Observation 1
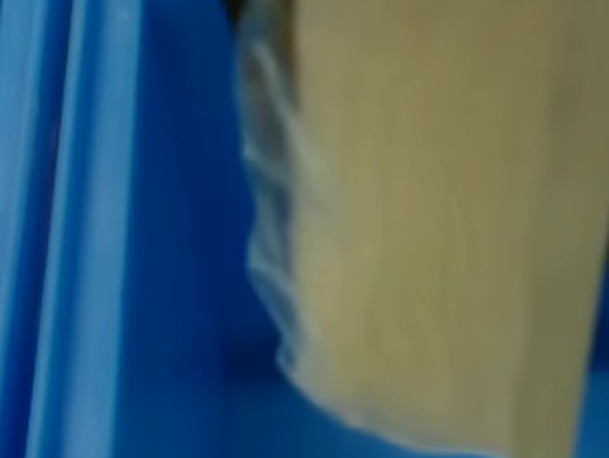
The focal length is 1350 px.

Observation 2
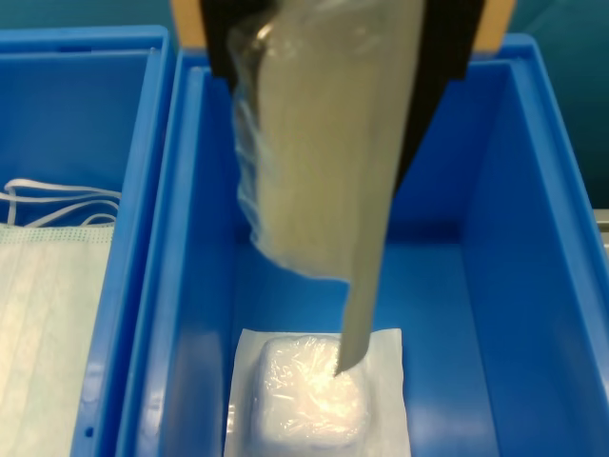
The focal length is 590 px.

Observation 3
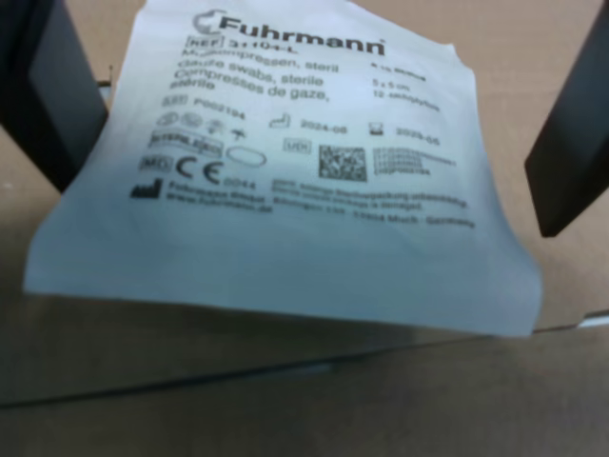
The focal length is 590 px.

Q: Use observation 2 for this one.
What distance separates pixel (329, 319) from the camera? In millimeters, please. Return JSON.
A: {"value_mm": 303}
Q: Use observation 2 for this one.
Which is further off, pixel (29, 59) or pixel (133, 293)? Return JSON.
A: {"value": "pixel (29, 59)"}
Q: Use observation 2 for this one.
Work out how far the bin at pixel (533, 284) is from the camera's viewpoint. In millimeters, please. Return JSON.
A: {"value_mm": 225}
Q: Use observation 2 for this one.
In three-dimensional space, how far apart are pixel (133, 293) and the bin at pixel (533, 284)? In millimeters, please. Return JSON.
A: {"value_mm": 146}
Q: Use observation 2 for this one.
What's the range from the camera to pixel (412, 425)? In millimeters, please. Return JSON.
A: {"value_mm": 272}
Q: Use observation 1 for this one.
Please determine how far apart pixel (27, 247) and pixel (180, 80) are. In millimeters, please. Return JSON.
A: {"value_mm": 61}
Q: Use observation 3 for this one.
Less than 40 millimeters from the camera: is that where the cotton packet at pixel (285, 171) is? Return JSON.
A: {"value": false}
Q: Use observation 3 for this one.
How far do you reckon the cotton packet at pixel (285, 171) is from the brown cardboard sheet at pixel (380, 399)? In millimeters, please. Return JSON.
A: {"value_mm": 44}
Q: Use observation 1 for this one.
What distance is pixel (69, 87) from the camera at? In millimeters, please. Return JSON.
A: {"value_mm": 231}
